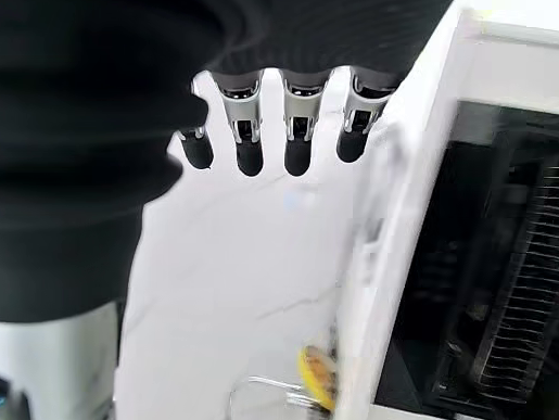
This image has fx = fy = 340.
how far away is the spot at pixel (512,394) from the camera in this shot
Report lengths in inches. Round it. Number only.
24
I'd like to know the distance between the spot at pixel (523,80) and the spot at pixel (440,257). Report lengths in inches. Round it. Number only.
12
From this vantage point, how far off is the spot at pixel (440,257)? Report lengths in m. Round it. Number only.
0.59
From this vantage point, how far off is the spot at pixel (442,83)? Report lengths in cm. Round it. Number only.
53
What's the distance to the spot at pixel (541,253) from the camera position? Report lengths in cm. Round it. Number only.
57
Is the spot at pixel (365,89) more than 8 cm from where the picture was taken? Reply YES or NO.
YES
